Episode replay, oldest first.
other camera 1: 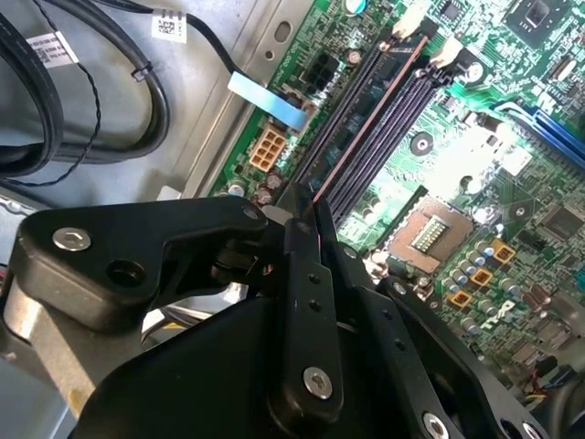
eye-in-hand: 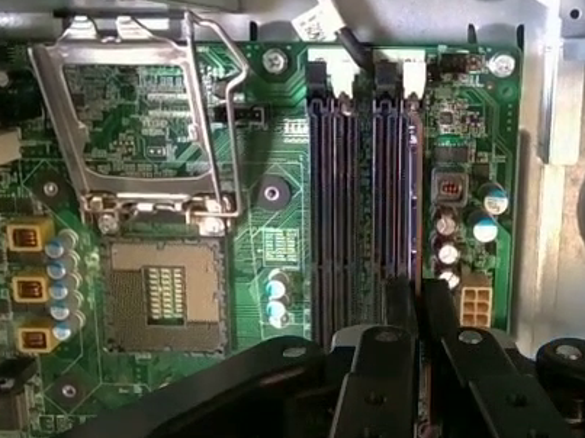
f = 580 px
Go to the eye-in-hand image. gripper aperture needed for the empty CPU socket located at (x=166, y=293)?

Around 0.041 meters across.

